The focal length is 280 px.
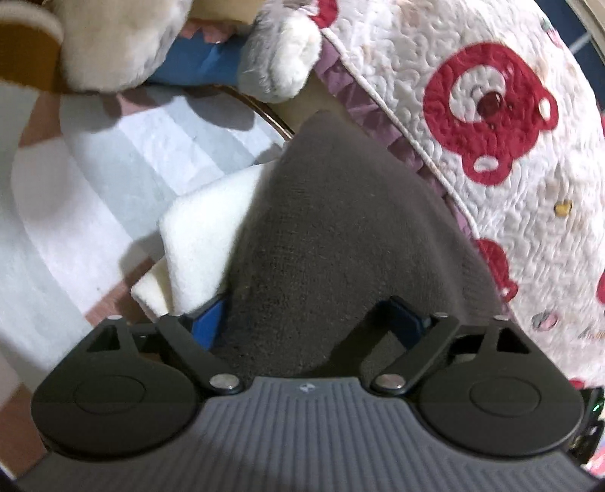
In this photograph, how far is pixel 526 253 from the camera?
409 millimetres

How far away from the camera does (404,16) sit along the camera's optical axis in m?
0.313

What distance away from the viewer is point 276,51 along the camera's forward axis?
24.5 centimetres

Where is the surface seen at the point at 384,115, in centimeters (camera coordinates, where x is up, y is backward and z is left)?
(18.3, -39.5, -12.1)

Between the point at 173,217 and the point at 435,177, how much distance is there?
1.264 ft

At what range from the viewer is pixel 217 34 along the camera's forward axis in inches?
9.08

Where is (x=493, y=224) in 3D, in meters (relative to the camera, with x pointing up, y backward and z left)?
(0.020, -0.406, -0.320)

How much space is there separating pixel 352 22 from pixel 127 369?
0.419m

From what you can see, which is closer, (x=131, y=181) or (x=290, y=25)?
(x=131, y=181)

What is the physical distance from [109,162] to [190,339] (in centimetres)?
18.1

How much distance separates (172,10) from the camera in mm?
133

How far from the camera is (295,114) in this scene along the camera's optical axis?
43.2 centimetres

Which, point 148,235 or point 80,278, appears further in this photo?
point 148,235

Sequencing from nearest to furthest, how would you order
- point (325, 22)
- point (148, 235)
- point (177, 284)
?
point (177, 284)
point (148, 235)
point (325, 22)

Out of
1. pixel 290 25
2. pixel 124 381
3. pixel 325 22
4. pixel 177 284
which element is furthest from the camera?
pixel 325 22

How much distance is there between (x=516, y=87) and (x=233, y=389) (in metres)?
0.502

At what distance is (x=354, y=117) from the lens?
0.407 m

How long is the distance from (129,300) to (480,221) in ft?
1.451

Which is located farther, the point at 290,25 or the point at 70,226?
the point at 290,25

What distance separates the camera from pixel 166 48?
0.525ft

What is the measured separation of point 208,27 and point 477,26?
1.257 feet

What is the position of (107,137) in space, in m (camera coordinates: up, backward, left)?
(0.084, -0.190, 0.169)

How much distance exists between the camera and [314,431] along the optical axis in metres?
0.047
